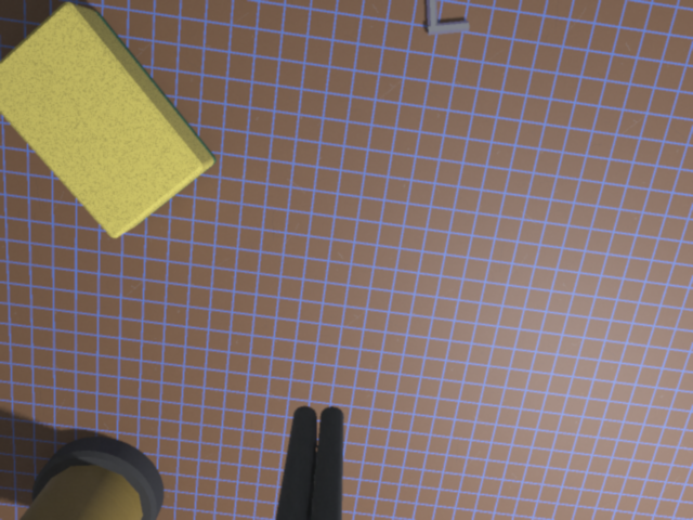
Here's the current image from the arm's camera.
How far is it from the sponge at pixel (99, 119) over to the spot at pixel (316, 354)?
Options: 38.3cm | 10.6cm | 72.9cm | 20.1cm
20.1cm
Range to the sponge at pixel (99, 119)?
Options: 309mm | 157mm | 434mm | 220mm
309mm
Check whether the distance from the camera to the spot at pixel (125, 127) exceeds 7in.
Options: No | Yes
Yes
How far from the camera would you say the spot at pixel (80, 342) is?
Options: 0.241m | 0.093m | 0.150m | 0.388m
0.388m
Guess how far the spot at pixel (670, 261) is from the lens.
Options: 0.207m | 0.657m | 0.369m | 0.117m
0.369m
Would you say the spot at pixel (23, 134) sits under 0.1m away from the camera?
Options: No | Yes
No
